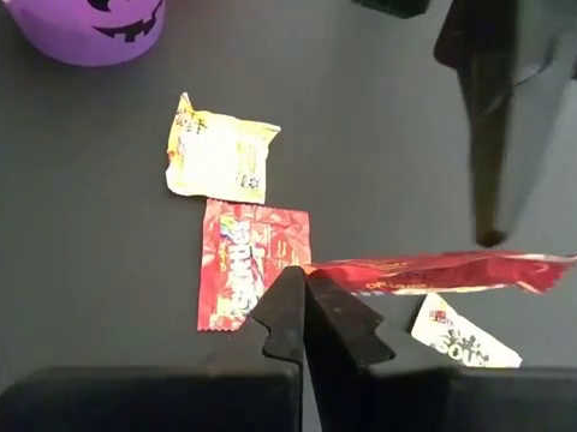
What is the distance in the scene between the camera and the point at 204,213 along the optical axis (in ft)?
0.860

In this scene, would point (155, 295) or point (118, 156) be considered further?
point (118, 156)

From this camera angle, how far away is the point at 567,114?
398mm

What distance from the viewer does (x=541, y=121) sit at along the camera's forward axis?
0.093 m

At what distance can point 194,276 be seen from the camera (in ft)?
0.797

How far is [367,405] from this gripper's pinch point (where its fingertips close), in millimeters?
55

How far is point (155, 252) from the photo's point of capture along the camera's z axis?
24.4 centimetres

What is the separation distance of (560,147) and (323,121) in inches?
9.14

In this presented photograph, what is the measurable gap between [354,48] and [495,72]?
0.288 m

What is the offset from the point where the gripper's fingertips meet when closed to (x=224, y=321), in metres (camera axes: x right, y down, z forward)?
(-0.044, 0.045, 0.124)

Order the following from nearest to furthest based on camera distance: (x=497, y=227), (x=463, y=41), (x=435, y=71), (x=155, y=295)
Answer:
1. (x=497, y=227)
2. (x=463, y=41)
3. (x=155, y=295)
4. (x=435, y=71)

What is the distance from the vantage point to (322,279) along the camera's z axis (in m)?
0.098

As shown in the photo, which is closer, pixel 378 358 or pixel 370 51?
pixel 378 358

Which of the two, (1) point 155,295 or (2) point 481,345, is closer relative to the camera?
(1) point 155,295

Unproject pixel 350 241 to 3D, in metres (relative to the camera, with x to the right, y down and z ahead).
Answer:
(0.043, 0.018, 0.280)

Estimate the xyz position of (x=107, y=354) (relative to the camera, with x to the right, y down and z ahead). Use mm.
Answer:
(-103, 79, 214)

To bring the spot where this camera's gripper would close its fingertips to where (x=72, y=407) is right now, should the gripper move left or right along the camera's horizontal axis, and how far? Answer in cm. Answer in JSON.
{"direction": "left", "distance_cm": 2.4}

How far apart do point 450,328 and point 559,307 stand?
102 mm

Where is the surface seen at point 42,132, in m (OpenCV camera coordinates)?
(-0.170, -0.058, 0.259)

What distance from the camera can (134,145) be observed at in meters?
0.271

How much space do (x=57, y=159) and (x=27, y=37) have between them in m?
0.110

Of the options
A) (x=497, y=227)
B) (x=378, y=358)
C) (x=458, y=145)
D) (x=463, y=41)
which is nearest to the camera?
(x=378, y=358)

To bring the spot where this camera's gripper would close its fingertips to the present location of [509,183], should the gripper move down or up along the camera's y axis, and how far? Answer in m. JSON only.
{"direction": "up", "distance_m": 0.027}

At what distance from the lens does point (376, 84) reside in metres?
0.352

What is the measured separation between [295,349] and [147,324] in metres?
0.187

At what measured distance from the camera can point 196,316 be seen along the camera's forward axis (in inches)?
9.21

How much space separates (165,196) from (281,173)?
86 mm
